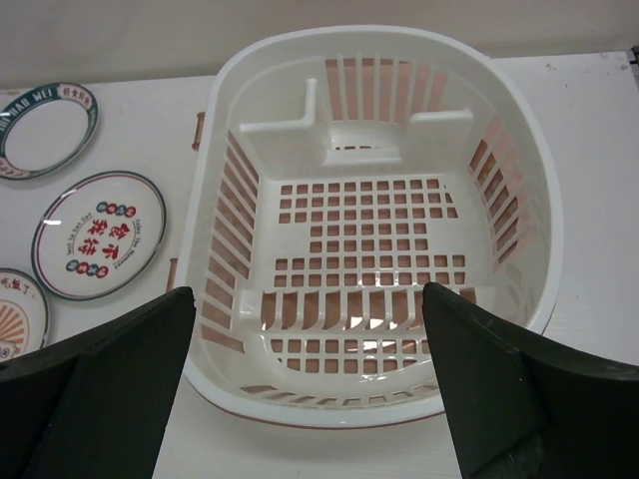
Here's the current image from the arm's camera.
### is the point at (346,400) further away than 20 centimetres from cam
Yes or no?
Yes.

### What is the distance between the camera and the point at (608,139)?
Roughly 52.5 centimetres.

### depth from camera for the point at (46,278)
Roughly 53.8 centimetres.

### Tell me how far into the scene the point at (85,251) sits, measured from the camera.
Roughly 55.4 centimetres.

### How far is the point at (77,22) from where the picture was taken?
Roughly 60.2 centimetres.

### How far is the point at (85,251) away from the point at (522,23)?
Roughly 71.0 centimetres.

